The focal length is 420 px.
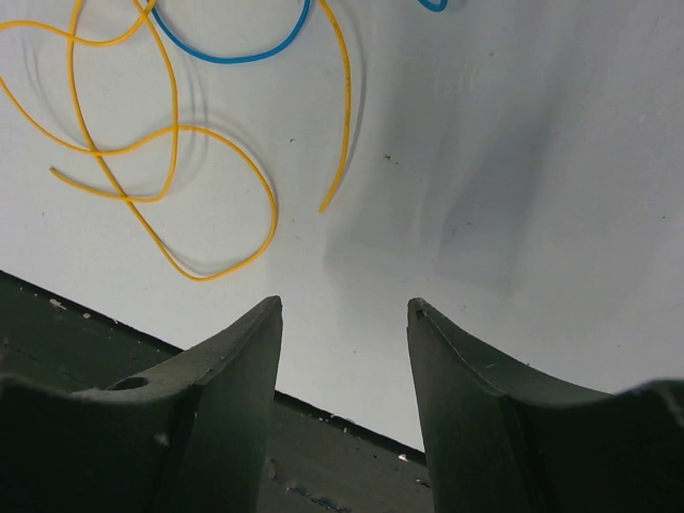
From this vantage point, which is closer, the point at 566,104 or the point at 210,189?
the point at 566,104

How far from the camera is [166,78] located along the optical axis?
0.577 ft

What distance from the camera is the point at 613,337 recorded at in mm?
148

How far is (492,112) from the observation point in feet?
0.444

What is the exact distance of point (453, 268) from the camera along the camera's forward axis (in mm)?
161

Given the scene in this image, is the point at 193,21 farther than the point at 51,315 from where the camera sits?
No

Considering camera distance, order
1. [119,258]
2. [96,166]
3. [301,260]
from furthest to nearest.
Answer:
[119,258]
[96,166]
[301,260]

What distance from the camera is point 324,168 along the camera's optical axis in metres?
0.165

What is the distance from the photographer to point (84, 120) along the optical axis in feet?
0.663

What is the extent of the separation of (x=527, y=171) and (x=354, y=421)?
0.146 metres

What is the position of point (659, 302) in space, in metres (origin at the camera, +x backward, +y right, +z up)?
(-0.138, 0.105, -0.015)

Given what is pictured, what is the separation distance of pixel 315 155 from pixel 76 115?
0.427ft

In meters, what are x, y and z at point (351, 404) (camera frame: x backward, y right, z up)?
(-0.210, 0.002, -0.073)

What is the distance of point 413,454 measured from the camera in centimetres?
20.6

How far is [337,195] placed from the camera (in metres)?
0.168

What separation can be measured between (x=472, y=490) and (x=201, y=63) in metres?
0.172

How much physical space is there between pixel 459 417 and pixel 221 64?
153 millimetres
